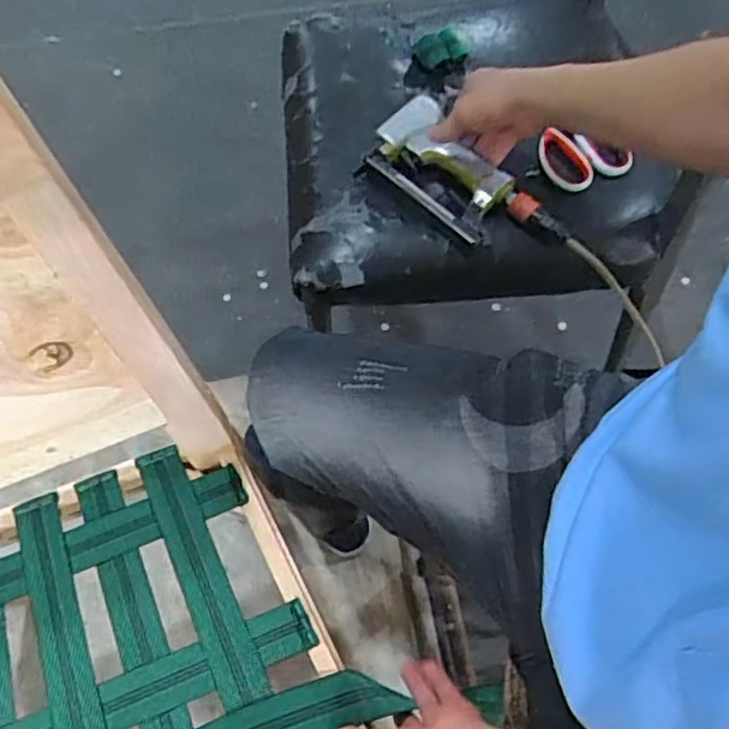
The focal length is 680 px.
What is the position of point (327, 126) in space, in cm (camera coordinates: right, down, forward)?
(-4.7, -30.1, 85.0)

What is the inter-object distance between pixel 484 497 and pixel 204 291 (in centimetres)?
92.3

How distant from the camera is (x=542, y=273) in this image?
0.79 metres

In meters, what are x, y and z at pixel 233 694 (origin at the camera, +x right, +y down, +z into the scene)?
(-0.120, 0.303, 0.622)

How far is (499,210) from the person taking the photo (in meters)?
0.76

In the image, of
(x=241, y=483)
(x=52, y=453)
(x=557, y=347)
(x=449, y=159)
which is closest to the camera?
(x=52, y=453)

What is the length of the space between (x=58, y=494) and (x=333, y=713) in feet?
1.19

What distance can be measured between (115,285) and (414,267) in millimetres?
374

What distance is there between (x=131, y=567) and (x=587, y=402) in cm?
46.7

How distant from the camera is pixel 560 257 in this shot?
0.78 meters

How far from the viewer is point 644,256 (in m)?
0.79

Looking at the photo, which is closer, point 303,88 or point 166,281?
point 303,88

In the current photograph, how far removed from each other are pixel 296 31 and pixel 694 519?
860mm

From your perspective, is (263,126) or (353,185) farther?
(263,126)

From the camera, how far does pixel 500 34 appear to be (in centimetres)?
87.6

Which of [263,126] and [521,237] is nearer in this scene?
[521,237]

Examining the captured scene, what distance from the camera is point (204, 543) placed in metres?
0.69

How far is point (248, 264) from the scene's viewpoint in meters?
1.37

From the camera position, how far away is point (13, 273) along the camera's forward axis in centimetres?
46.0

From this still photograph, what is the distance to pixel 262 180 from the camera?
1525 millimetres

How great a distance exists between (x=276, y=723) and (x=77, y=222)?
459mm

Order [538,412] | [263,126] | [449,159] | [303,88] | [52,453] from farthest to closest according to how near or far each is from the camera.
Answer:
[263,126] → [303,88] → [449,159] → [52,453] → [538,412]

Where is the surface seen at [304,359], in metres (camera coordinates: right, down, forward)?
(-0.056, -0.005, 0.631)
